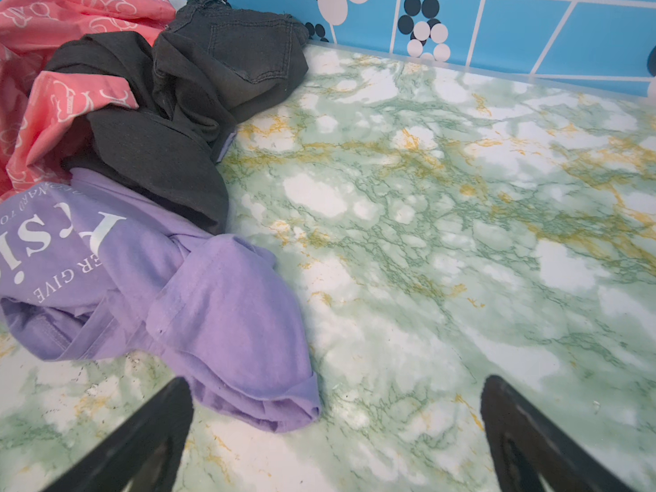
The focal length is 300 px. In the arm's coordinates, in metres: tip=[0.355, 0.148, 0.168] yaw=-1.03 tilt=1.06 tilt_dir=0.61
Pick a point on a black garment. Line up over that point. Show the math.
Black garment: pixel (223, 66)
Where the gripper would land: (358, 415)
Offset right in the image ≈ -0.140 m
Offset up in the image ≈ 0.336 m
Image right, in the arm's axes = (cos(yaw), sin(yaw)) = (cos(-1.03), sin(-1.03)) = (0.515, -0.857)
Image up, in the arm's axes = (-sin(yaw), cos(yaw)) = (0.857, 0.515)
Move = offset right × image right + offset up × image up = -0.140 × (0.515, -0.857) + 0.336 × (0.857, 0.515) = (0.216, 0.293) m
New position = tip + move = (0.355, 0.148) + (0.216, 0.293) = (0.571, 0.441) m
Distance to move = √(0.216² + 0.293²) = 0.364 m
Lined up before moving (within 0.02 m)? 0.364 ≥ 0.02, so no
